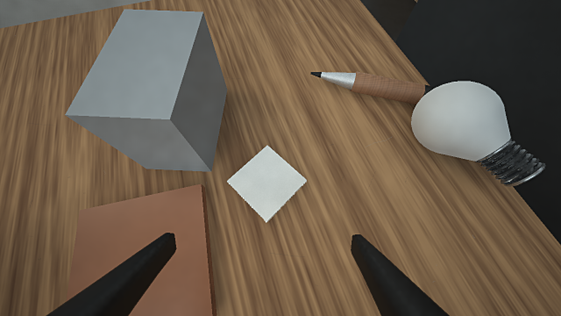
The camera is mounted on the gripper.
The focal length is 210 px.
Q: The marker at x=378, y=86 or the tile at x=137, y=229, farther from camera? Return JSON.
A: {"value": "marker"}
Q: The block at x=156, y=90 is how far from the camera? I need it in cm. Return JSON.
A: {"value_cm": 12}
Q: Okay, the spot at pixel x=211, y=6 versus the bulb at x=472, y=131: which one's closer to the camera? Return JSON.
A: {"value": "bulb at x=472, y=131"}
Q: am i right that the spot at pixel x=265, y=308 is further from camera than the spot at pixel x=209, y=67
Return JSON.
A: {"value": false}
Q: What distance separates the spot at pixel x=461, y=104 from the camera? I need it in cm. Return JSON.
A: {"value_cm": 15}
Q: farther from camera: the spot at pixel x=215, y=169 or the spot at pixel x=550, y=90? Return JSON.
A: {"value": "spot at pixel x=550, y=90"}
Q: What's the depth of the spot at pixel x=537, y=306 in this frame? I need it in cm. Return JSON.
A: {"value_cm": 14}
